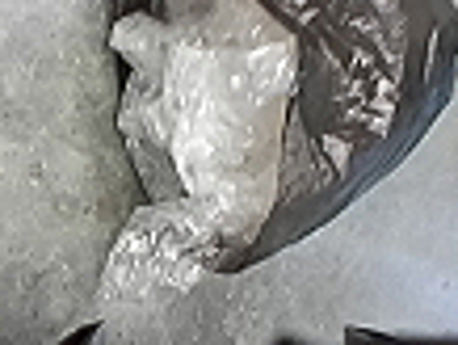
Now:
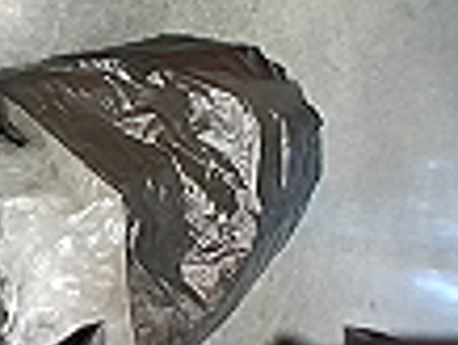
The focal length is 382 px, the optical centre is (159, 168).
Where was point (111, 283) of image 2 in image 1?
[264, 132]
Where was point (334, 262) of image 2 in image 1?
[415, 228]
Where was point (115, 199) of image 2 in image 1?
[288, 43]
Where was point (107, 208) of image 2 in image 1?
[279, 52]
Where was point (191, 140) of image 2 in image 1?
[342, 27]
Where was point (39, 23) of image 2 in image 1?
out of view
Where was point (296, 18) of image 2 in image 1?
out of view
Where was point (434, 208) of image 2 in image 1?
out of view
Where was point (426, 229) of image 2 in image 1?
out of view
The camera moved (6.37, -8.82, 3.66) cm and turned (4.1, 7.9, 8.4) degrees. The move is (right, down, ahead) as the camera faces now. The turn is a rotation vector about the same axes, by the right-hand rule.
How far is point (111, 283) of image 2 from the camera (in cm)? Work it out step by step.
In image 1: (264, 132)
Lens distortion: small
Without the rotation = (264, 132) rotated by (-4.1, -7.9, -8.4) degrees = (205, 149)
Parallax in y = 149 - 283 = -134 px
Pixels from centre = 149 - 168 = -19 px
Depth = (focal length × move down - pixels from centre × move ahead) / parallax = (382 × (-8.82) - (-19) × 3.66) / (-134) = (-3369.24 - (-69.54)) / (-134) = -3299.7 / (-134) = 24.6 cm
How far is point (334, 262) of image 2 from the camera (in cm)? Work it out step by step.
In image 1: (415, 228)
Lens distortion: small
Without the rotation = (415, 228) rotated by (-4.1, -7.9, -8.4) degrees = (354, 218)
Parallax in y = 218 - 262 = -44 px
Pixels from centre = 218 - 168 = 50 px
Depth = (focal length × move down - pixels from centre × move ahead) / parallax = (382 × (-8.82) - 50 × 3.66) / (-44) = (-3369.24 - 183) / (-44) = -3552.24 / (-44) = 80.7 cm
